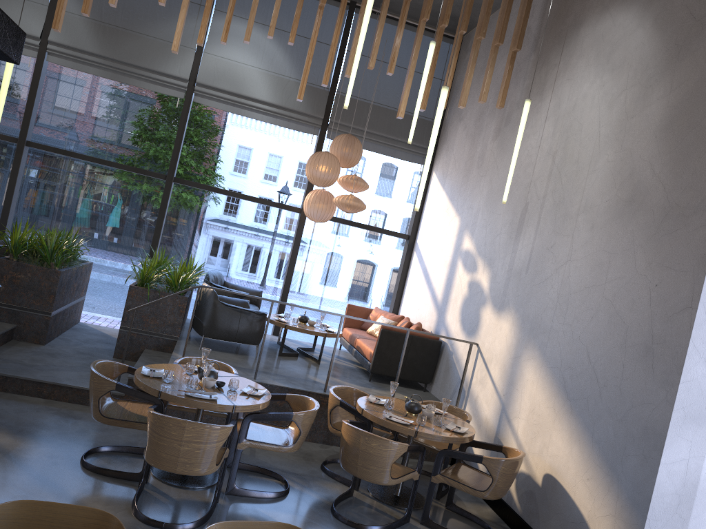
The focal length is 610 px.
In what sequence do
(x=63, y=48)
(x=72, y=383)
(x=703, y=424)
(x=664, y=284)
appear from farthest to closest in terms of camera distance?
(x=63, y=48), (x=72, y=383), (x=664, y=284), (x=703, y=424)

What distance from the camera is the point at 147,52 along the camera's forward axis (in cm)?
891

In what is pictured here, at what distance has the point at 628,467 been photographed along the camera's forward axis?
13.9ft

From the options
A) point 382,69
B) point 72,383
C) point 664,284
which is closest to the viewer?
point 664,284

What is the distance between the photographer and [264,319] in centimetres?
749

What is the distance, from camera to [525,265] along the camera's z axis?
6.26 metres

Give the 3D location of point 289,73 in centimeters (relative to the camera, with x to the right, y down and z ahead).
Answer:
(-97, -293, 938)

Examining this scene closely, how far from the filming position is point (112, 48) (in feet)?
28.9

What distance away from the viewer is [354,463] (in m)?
4.70

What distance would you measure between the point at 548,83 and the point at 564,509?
4.35 metres

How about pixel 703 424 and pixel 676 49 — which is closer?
pixel 703 424

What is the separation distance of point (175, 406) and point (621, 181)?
13.7 feet

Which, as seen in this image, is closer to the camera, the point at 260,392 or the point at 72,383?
the point at 260,392

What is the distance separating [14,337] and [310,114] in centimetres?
511

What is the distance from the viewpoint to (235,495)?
15.6 feet

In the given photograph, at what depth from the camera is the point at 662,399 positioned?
4063 mm

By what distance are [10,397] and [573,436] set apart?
505 centimetres

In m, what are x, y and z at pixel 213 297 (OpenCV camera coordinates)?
(-1.66, 0.39, 7.28)

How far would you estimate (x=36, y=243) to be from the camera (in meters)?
7.04

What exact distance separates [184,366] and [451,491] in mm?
2643

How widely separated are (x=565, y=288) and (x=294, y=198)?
21.8 metres

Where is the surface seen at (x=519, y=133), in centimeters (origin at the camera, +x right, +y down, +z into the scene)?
(159, -125, 583)

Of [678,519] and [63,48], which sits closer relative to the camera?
[678,519]
